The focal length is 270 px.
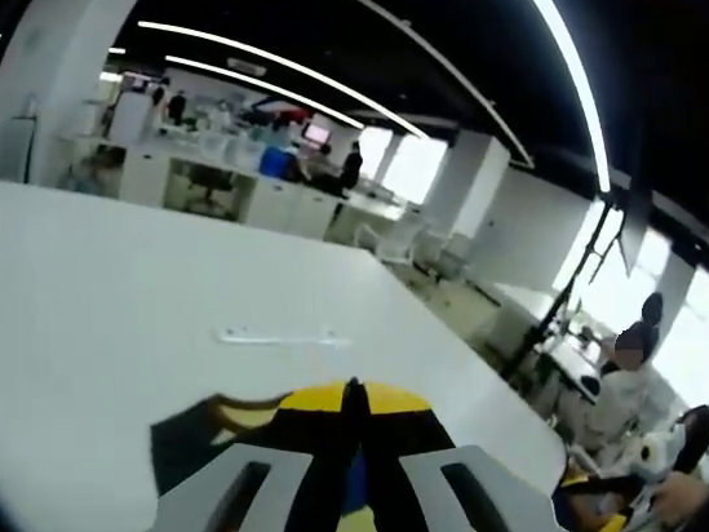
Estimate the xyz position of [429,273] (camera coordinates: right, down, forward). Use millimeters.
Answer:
(1140, 107, 4073)

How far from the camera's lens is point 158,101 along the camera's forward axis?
280.1cm

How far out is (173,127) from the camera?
11.946 feet

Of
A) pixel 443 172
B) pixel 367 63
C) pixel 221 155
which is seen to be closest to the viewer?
pixel 221 155

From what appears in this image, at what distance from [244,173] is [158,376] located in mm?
2069

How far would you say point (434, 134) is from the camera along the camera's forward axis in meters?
5.480

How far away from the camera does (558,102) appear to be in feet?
6.402

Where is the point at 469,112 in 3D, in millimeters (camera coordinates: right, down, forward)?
(1779, -2365, 3494)

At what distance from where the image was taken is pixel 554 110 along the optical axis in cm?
213.6

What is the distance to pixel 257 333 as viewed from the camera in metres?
0.498

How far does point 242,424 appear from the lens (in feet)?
0.994

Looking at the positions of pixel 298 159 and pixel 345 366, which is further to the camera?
pixel 298 159

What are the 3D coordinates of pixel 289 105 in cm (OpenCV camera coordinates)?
(-158.3, -395.1, 578.0)

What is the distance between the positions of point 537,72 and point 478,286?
12.617 ft

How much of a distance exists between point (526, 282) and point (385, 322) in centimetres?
434.7

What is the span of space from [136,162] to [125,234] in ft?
5.261

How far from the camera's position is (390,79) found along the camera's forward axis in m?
3.622

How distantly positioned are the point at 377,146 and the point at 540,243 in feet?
14.770

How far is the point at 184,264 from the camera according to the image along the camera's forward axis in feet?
1.906

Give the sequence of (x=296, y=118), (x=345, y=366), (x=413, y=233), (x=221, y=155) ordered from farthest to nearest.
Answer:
(x=296, y=118) → (x=413, y=233) → (x=221, y=155) → (x=345, y=366)

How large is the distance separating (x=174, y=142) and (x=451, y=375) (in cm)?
289.3

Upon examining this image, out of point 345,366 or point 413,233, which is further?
point 413,233
